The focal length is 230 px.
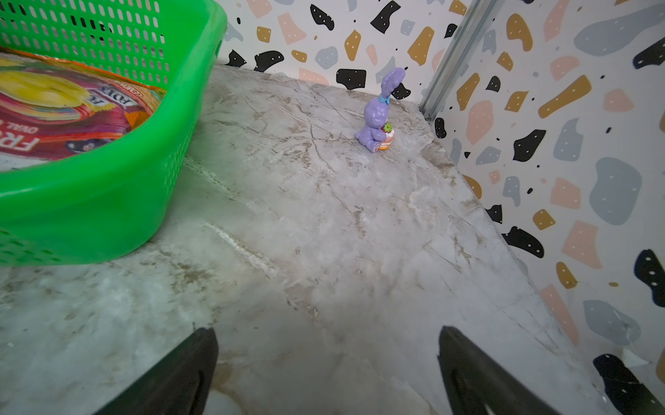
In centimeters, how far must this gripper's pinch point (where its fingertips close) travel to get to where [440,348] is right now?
4.6

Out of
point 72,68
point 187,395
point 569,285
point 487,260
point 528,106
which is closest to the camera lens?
point 187,395

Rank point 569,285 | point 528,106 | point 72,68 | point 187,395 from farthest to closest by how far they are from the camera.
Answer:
point 528,106 > point 569,285 > point 72,68 > point 187,395

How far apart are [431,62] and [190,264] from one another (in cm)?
47.9

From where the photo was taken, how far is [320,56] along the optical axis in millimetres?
400

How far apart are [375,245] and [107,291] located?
0.631 ft

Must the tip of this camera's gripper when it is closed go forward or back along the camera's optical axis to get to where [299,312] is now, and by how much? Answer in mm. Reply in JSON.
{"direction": "forward", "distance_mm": 66}

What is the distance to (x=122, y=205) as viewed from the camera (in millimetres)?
118

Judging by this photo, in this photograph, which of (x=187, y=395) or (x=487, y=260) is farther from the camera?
(x=487, y=260)

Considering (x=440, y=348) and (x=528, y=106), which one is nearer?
(x=440, y=348)

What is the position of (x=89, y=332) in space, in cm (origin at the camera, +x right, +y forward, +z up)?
(-13.2, 12.9, -6.5)

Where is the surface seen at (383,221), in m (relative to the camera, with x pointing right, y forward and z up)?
(0.056, 0.232, -0.014)

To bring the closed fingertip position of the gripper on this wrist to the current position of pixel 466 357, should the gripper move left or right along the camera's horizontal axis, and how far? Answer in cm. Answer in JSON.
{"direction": "right", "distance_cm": 4.5}

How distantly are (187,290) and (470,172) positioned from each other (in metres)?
0.421

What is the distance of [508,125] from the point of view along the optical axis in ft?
1.089

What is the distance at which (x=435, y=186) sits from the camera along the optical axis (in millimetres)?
288

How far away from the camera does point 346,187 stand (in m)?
0.249

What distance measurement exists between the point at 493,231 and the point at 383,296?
16.8 cm

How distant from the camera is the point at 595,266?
0.780 ft

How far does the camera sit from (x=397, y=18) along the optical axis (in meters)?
0.371

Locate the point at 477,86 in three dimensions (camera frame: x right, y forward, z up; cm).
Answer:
(24.6, 38.5, 18.5)

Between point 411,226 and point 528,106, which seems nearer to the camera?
point 411,226

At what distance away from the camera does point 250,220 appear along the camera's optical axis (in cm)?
19.6

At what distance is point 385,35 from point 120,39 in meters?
0.358

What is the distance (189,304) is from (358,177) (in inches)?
7.52

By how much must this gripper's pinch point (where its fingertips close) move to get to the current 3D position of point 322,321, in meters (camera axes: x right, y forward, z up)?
(-0.004, 0.066, -0.024)

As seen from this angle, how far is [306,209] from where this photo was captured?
0.712 ft
